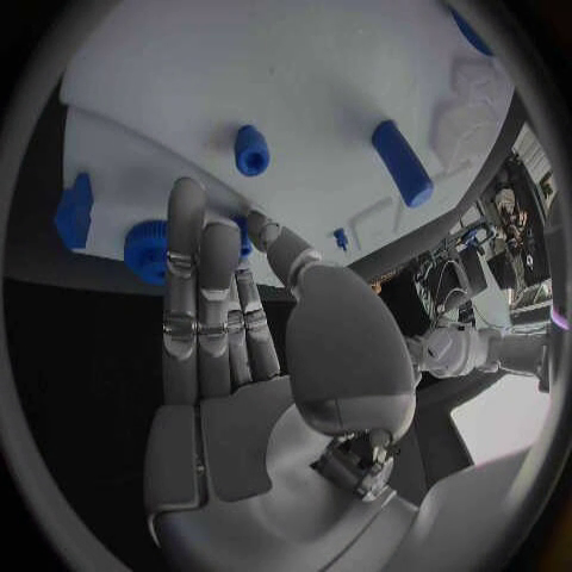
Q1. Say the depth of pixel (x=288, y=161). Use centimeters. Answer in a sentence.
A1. Pixel (x=288, y=161) lies at roughly 8.2 centimeters from the camera.

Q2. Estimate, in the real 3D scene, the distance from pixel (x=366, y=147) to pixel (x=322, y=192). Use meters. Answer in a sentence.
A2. Pixel (x=366, y=147) and pixel (x=322, y=192) are 0.044 meters apart.

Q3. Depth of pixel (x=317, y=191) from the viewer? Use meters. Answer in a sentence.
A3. The distance between the lens and pixel (x=317, y=191) is 0.112 meters.

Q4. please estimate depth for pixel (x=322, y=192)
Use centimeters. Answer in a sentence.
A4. The camera is separated from pixel (x=322, y=192) by 11.5 centimeters.

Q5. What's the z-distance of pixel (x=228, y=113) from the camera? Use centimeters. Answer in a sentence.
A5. Pixel (x=228, y=113) appears at a camera distance of 4.8 centimeters.

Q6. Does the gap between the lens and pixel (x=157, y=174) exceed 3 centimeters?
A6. Yes

